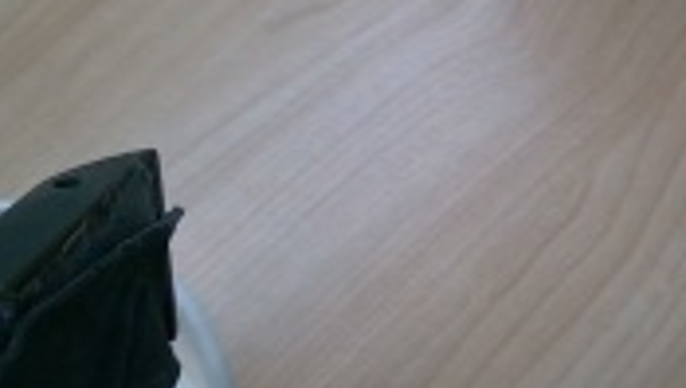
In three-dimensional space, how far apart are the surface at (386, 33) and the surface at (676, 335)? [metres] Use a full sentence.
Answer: The distance of the surface at (386, 33) from the surface at (676, 335) is about 0.117 metres.
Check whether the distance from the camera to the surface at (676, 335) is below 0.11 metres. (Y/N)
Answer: N
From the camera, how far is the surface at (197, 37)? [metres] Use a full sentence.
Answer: The surface at (197, 37) has a depth from the camera of 0.243 metres.
